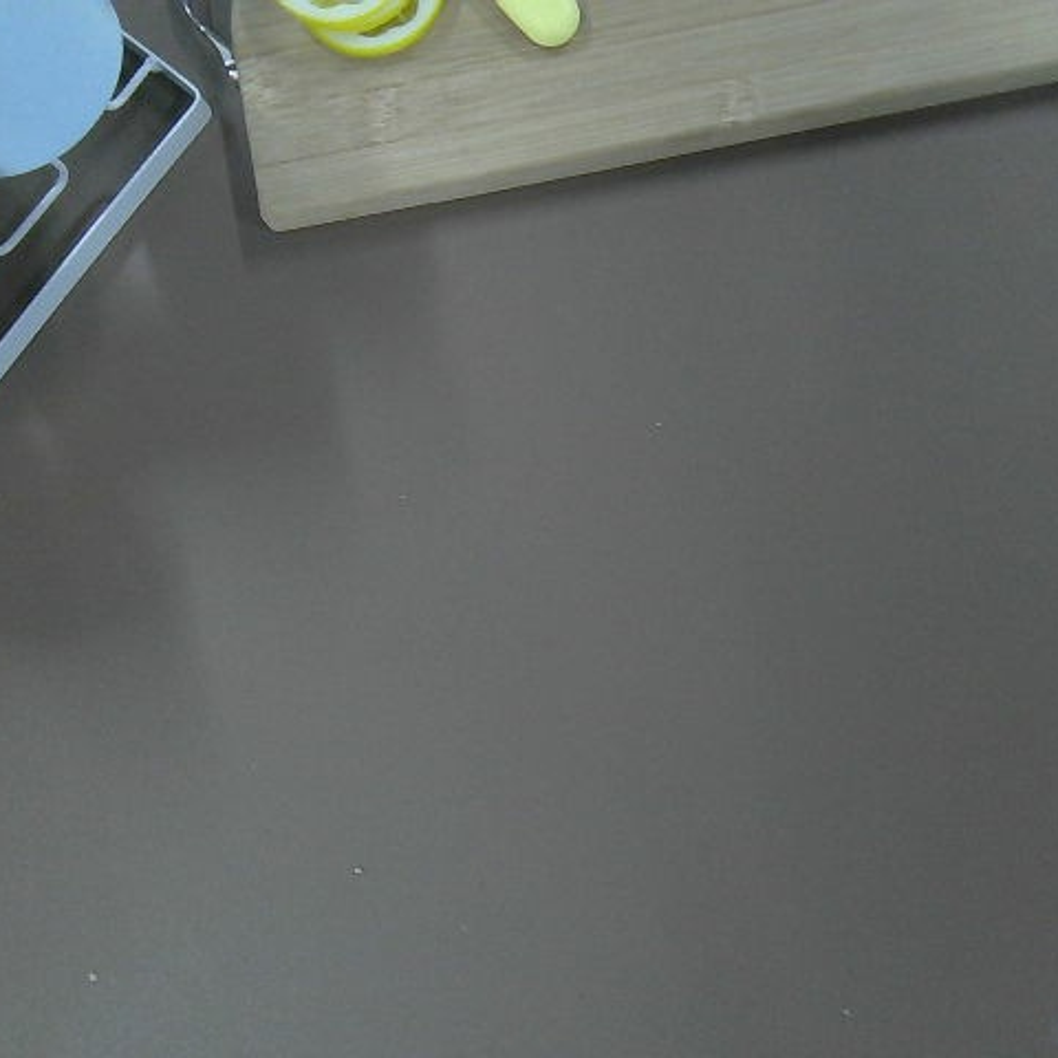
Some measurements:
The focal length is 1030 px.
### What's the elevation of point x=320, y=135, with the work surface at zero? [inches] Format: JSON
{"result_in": 0.7}

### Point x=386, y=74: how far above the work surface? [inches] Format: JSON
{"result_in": 0.7}

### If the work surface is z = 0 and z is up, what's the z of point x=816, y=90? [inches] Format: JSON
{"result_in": 0.6}

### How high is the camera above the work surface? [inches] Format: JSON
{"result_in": 15.5}

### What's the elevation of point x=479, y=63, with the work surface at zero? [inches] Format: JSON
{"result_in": 0.7}

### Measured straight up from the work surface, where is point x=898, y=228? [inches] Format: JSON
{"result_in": 0.0}

